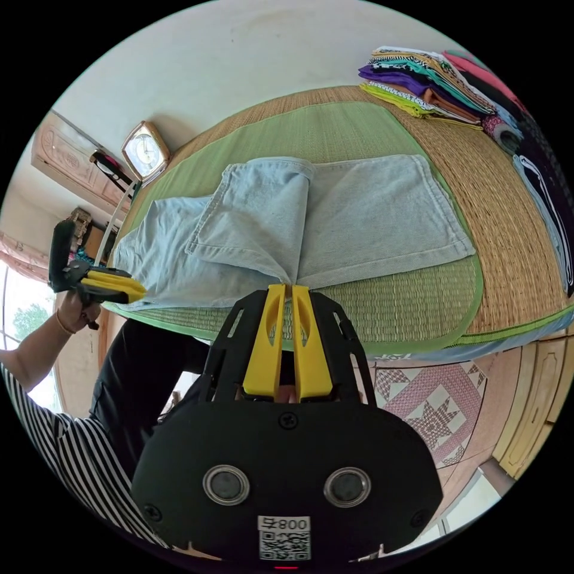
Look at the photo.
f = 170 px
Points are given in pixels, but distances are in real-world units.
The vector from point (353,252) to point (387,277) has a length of 4.7 cm.
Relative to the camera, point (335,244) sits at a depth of 18.7 cm.
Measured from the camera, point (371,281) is 16.6 cm away.
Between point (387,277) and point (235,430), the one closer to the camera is point (235,430).
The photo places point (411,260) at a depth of 15.3 cm.
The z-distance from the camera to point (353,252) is 17.7 cm.
